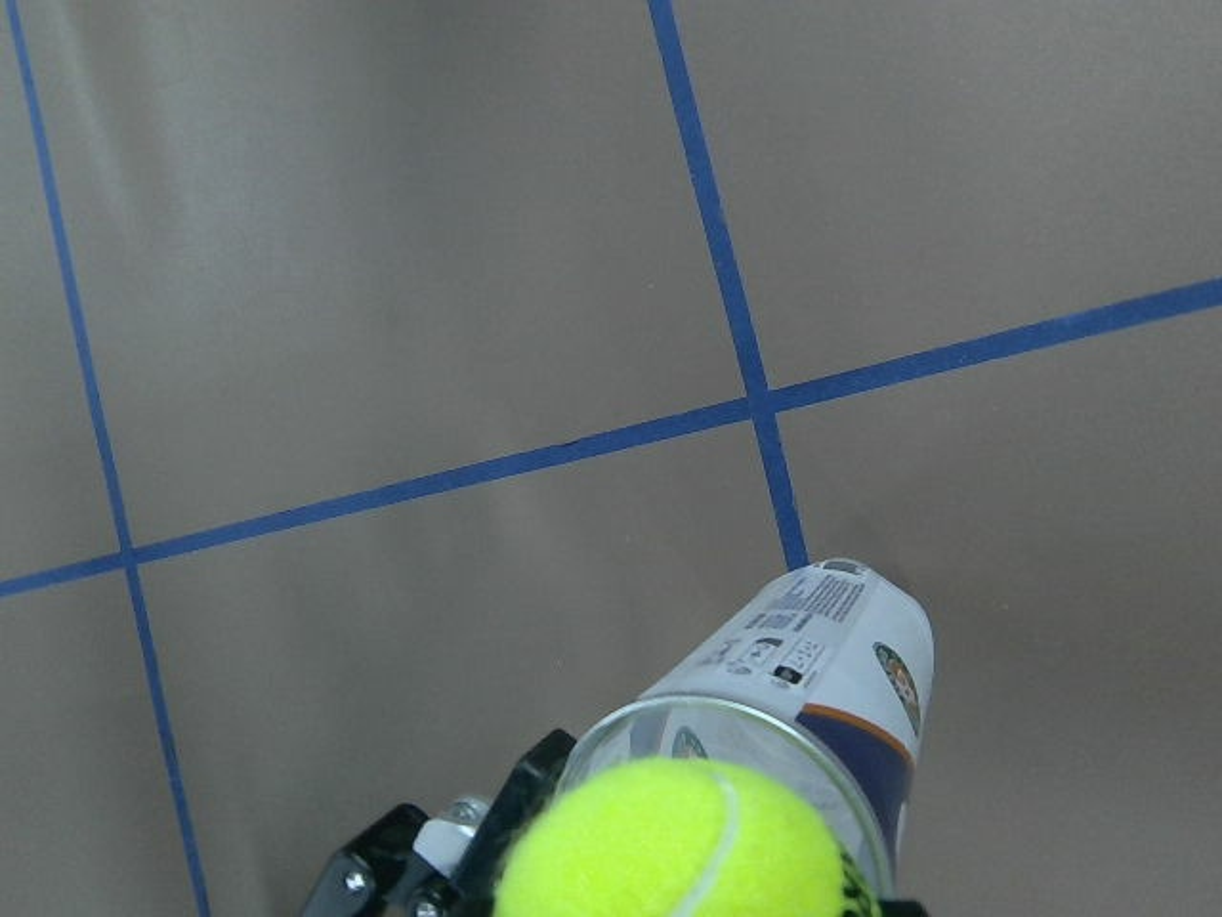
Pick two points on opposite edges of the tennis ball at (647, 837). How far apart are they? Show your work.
True size ≈ 4.9 cm
Edges: (522, 837), (833, 837)
Size in the image = 833 − 522 = 311 px
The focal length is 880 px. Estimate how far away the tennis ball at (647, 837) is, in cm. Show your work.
Distance from the camera = focal length × true size ÷ size in the image = 880 × 4.9 ÷ 311 = 13.9 cm
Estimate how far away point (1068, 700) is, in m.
0.351
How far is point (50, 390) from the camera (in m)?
0.558
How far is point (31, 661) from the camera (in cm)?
58.1
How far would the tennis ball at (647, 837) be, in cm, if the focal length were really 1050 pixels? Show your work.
Distance from the camera = focal length × true size ÷ size in the image = 1050 × 4.9 ÷ 311 = 16.5 cm
